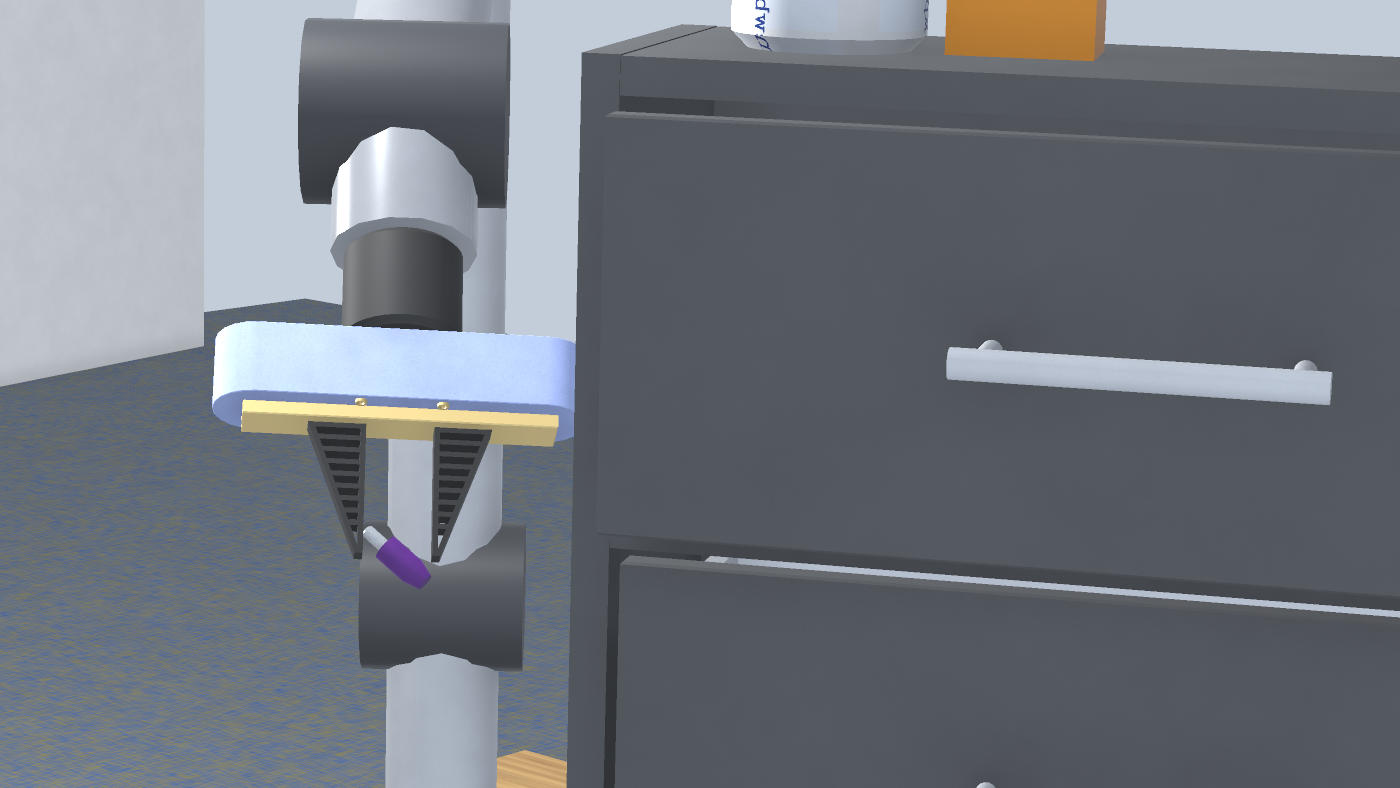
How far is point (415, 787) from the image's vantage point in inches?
73.87

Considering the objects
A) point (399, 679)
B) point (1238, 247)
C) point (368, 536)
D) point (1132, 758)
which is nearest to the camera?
point (1238, 247)

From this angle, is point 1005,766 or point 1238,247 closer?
point 1238,247

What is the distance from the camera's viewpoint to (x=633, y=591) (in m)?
1.267

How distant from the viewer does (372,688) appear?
4622 millimetres

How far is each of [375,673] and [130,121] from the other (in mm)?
2547

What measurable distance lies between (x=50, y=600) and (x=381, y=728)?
0.833m

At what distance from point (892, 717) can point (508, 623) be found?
62.2 cm

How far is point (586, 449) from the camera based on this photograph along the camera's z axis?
1274 mm

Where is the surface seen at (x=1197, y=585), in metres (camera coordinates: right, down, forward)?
(0.178, 0.069, 1.230)

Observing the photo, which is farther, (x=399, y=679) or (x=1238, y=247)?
(x=399, y=679)

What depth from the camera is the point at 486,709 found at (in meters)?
1.879

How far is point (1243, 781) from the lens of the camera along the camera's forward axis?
122.6 cm

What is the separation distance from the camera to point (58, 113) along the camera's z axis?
6.771 m

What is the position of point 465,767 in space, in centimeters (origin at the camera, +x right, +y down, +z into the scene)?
(-12.8, 20.4, 187.6)

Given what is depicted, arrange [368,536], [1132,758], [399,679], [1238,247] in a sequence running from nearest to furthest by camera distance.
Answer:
[1238,247] < [1132,758] < [368,536] < [399,679]

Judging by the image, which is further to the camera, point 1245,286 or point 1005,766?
point 1005,766

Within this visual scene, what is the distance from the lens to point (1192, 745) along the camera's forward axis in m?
1.228

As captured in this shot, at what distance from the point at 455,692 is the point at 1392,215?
83.8 centimetres

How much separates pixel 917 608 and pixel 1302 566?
0.147 m

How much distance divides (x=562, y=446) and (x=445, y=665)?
442.7cm

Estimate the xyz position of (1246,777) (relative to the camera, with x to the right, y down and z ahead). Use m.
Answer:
(0.195, 0.137, 1.225)

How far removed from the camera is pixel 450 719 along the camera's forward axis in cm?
186.8
